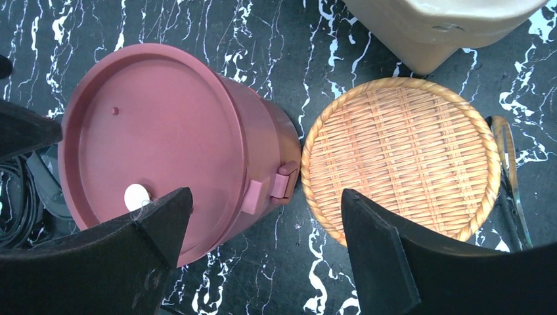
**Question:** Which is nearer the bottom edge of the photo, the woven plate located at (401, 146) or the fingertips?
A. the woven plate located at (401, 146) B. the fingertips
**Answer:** B

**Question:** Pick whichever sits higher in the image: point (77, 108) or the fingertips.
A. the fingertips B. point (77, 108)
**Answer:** B

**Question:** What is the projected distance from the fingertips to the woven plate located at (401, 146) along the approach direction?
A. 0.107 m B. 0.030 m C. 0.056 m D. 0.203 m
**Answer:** A

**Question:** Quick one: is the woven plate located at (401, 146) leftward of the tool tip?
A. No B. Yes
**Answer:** A

